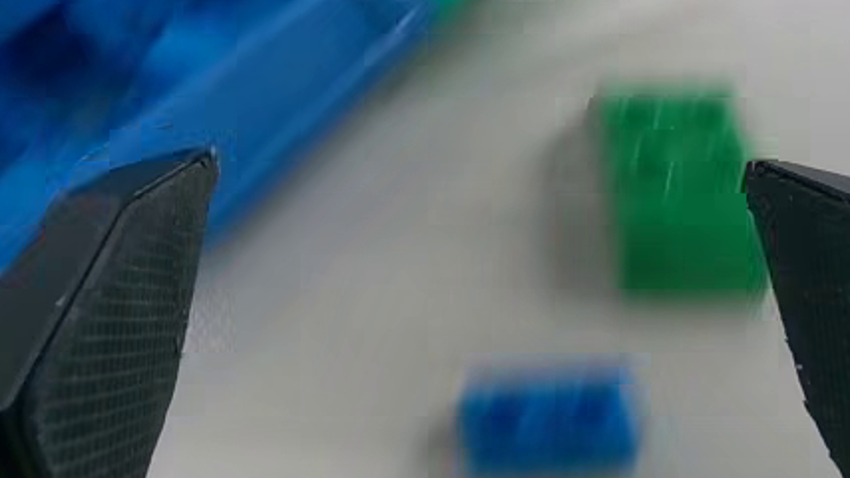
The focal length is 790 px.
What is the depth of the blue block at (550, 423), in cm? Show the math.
True size ≈ 3.3 cm
Edges: (456, 433), (638, 414)
Size in pixels = √((638 - 456)² + (433 - 414)²) = 183 px
Distance = focal length × true size / size in pixels = 790 × 3.3 / 183 = 14.2 cm
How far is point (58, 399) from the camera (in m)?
0.060
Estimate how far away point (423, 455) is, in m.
0.154
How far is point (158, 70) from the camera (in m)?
0.190
